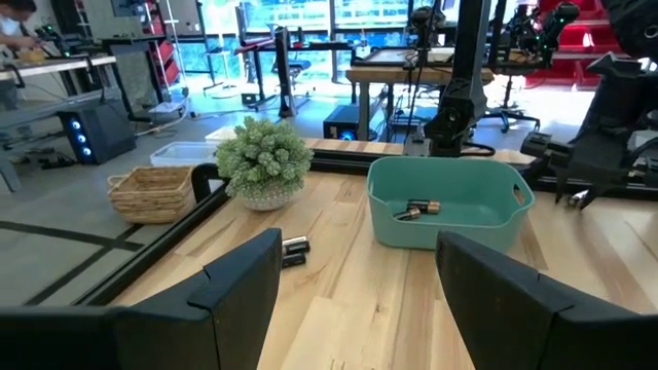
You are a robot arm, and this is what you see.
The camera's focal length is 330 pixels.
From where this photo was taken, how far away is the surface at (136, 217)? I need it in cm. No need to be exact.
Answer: 202
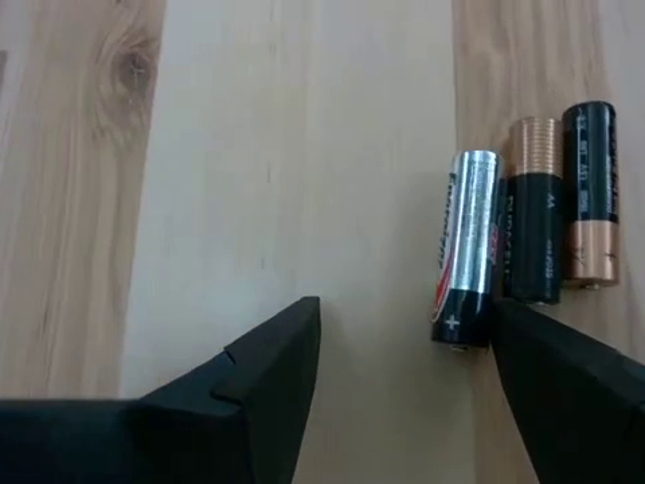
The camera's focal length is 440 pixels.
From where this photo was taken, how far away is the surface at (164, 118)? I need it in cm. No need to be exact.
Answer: 12
